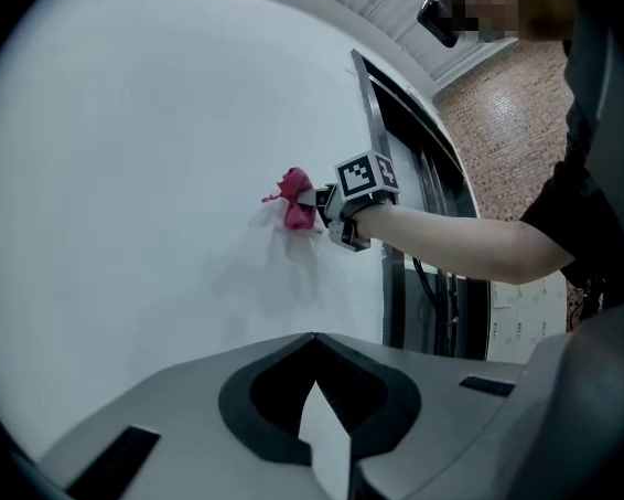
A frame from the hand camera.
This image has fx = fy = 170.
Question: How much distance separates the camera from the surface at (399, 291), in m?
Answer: 0.456

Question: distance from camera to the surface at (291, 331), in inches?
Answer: 12.9

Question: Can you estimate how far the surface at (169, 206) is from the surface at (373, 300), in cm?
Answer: 52.9

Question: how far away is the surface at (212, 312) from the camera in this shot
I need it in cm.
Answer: 26.8

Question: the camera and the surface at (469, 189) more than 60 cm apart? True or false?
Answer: True.

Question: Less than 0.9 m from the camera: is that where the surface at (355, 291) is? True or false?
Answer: True.

